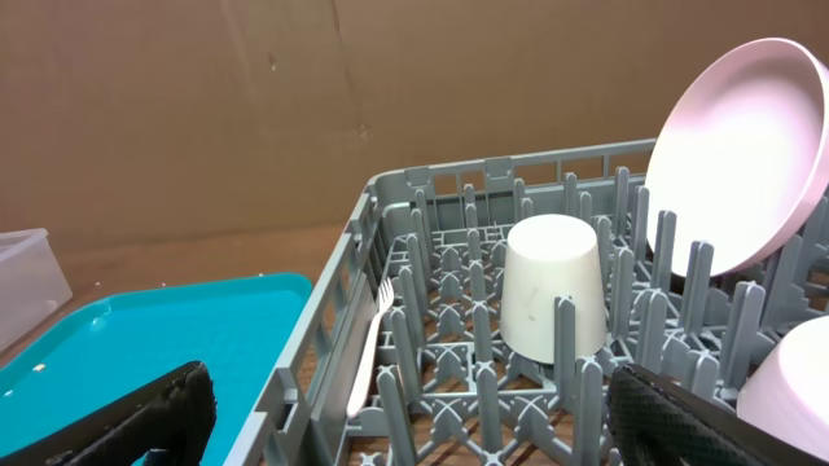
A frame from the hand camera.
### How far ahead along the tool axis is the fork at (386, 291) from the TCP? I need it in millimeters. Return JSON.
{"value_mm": 293}

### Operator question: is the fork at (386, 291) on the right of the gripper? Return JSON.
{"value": false}

